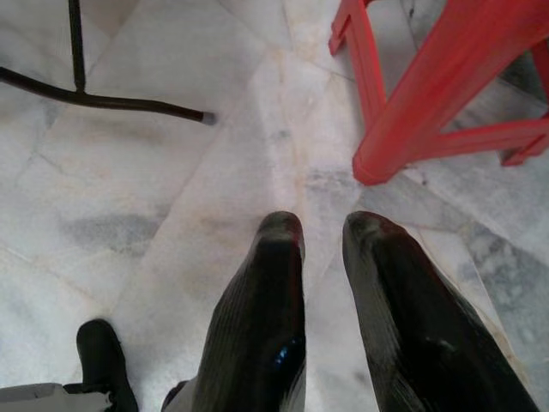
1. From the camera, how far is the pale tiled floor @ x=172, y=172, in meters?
0.704 meters.
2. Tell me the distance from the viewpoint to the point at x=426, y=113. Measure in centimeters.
43.8 centimeters.
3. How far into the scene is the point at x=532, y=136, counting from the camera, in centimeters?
58.5 centimeters.
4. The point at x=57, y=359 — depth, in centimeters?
63.8 centimeters.
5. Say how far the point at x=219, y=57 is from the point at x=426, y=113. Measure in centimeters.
49.5 centimeters.
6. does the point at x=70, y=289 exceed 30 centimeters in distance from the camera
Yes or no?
Yes.
